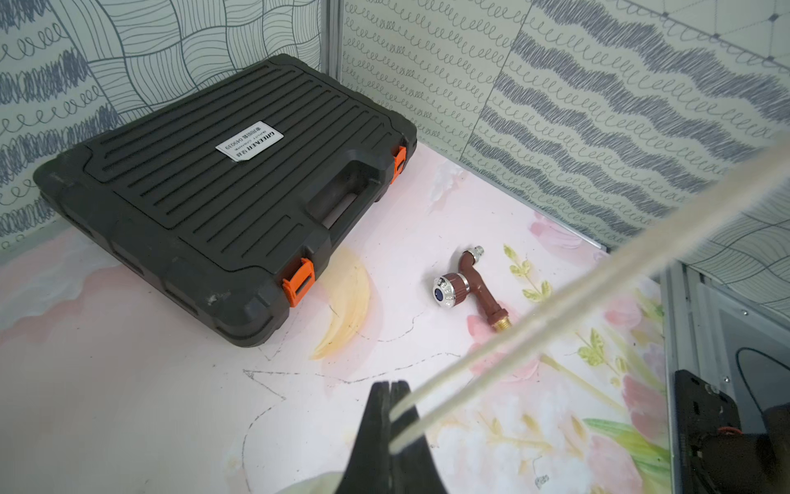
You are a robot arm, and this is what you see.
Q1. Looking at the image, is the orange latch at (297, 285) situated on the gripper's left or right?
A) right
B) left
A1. B

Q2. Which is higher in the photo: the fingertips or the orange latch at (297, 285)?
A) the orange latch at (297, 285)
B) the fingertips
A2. A

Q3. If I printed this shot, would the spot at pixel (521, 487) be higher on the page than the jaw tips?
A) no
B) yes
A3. A

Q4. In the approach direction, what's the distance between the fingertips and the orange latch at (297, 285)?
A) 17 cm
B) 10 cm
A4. A

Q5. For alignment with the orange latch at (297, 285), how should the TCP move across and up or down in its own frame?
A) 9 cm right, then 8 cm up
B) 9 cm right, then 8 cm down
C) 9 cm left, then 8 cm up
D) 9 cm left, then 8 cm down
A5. D

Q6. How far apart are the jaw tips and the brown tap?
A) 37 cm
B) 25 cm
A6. B

